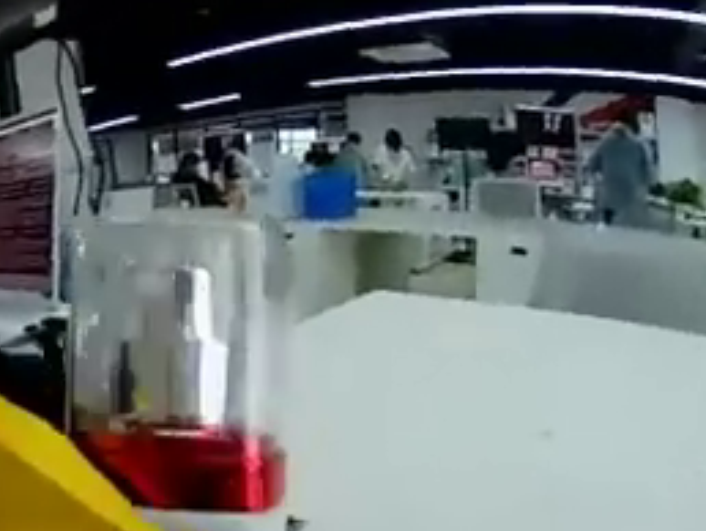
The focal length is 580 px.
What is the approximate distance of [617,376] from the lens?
2.471 ft

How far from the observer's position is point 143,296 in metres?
0.08

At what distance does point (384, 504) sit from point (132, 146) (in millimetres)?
5499

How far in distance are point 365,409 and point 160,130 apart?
5.29m

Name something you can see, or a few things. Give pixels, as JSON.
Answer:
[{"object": "red band", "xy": [181, 469]}]

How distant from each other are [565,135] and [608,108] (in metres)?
1.39

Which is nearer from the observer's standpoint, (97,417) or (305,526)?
(97,417)

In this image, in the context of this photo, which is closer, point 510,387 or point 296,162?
point 510,387

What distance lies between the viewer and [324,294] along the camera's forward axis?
2.83m

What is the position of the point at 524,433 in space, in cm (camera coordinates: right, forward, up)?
(19.0, 58.1, -16.6)

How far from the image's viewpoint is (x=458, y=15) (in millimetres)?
4426

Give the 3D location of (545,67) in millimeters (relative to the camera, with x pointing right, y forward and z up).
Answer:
(2092, 5498, 2072)

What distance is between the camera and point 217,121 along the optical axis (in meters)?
5.54

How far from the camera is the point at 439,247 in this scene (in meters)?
5.02

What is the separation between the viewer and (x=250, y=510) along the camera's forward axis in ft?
0.27

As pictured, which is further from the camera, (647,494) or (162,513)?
(647,494)

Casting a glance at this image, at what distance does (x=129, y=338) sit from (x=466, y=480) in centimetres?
46.1

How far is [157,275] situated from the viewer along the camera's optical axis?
0.08 meters
